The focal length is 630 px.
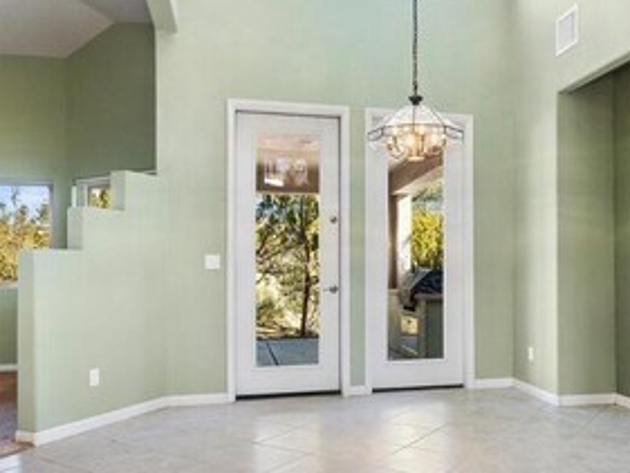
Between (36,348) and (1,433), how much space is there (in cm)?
77

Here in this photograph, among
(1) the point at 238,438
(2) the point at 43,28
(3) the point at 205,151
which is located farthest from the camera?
(2) the point at 43,28

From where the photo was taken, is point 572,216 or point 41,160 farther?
point 41,160

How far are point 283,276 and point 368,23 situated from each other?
231cm

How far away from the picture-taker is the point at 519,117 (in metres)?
5.45

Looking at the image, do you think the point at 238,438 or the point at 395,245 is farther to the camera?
the point at 395,245

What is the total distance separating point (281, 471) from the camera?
11.6ft

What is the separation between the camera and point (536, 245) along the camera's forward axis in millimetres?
5088

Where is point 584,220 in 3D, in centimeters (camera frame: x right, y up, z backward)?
(215, 13, -479)

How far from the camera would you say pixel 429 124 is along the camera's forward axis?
402 cm

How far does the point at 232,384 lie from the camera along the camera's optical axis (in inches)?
208

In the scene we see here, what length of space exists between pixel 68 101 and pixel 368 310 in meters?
4.22

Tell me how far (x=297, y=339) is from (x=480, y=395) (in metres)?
1.62

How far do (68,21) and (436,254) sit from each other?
13.7 feet

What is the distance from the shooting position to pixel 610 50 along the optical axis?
4030mm

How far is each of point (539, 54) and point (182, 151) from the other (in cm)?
302

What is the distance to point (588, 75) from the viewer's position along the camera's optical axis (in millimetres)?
4336

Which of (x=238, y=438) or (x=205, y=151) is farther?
(x=205, y=151)

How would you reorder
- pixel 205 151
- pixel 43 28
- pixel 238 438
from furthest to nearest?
pixel 43 28 > pixel 205 151 > pixel 238 438

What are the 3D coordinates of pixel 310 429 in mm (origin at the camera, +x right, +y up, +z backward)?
(-3, -1321, -4387)

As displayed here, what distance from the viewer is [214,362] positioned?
5.27m

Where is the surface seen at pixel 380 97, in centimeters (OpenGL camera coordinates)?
(59, 121, -546)

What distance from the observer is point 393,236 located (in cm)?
548
